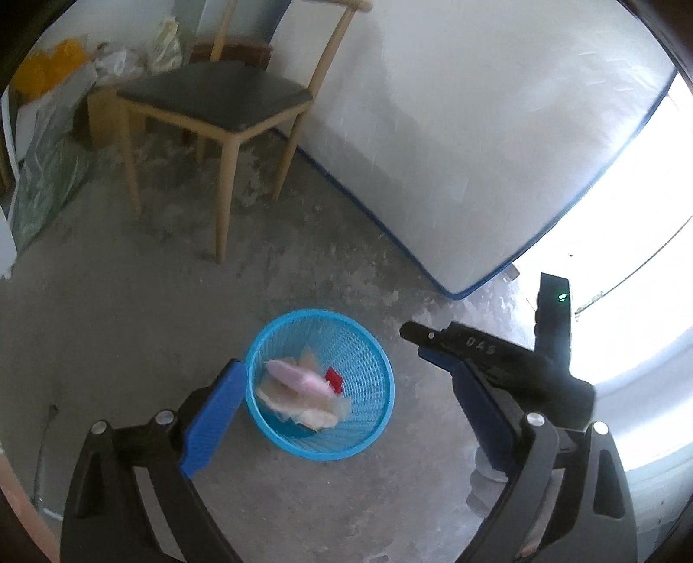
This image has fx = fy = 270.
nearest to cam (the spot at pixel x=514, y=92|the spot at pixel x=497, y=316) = the spot at pixel x=514, y=92
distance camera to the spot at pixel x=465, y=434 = 660 mm
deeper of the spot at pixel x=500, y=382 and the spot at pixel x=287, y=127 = the spot at pixel x=287, y=127
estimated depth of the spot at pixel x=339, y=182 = 983 mm
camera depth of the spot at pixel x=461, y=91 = 552 mm
